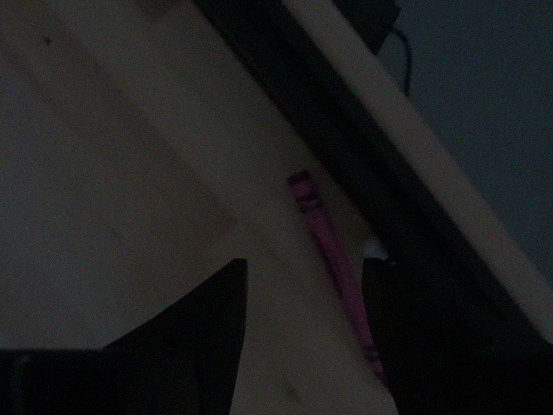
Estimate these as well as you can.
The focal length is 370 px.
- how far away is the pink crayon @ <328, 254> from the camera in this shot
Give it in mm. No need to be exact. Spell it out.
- one hundred forty-one millimetres
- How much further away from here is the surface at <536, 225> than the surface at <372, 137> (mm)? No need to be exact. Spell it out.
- seven hundred three millimetres
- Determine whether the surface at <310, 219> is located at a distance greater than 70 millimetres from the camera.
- yes
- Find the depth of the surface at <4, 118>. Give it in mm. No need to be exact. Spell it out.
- one hundred thirty-seven millimetres
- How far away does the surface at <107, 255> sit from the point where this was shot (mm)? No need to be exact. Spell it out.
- one hundred forty millimetres
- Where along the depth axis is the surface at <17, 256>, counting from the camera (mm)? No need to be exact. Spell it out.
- one hundred thirty-eight millimetres
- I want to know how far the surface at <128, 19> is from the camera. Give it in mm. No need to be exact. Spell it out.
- one hundred thirty-nine millimetres
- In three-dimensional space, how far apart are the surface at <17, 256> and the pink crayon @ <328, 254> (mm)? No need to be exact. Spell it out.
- one hundred seventeen millimetres
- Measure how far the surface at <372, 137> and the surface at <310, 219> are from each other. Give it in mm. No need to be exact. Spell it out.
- thirty-seven millimetres
